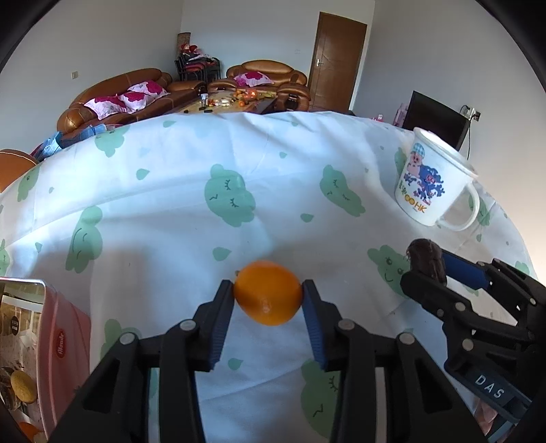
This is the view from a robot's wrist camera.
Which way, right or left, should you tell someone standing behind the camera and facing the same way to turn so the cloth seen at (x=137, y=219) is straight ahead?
Left
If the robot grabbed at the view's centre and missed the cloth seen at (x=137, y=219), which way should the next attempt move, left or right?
Left
